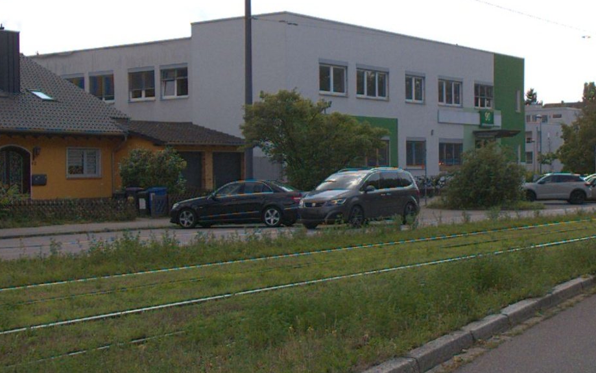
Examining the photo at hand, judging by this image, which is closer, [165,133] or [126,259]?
[126,259]

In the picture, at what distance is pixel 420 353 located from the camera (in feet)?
25.6

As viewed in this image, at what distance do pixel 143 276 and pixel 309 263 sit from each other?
307 cm

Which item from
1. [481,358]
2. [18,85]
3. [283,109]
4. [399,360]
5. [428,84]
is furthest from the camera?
[428,84]

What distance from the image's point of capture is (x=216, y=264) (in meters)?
16.9

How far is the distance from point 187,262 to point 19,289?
13.8 ft

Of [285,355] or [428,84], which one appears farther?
[428,84]

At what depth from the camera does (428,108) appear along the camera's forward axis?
213ft

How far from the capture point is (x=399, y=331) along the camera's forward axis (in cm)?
854

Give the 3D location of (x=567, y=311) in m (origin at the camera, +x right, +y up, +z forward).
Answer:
(2.78, -1.22, 10.83)

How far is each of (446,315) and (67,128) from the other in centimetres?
3675

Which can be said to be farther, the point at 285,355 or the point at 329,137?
the point at 329,137

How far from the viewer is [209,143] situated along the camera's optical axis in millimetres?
47364

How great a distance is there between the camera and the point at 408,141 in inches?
2487

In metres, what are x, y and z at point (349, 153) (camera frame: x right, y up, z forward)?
(1.92, 1.18, 38.96)

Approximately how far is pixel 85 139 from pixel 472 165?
1746 cm

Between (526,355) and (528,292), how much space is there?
2828mm

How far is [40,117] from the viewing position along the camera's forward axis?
44.5 meters

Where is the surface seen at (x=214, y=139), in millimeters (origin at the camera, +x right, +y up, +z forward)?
(-3822, 2042, 48325)

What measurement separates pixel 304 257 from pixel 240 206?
14.7 m

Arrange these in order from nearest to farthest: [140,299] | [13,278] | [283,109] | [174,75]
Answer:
[140,299], [13,278], [283,109], [174,75]

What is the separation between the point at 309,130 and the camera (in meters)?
38.9

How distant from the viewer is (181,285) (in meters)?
13.9
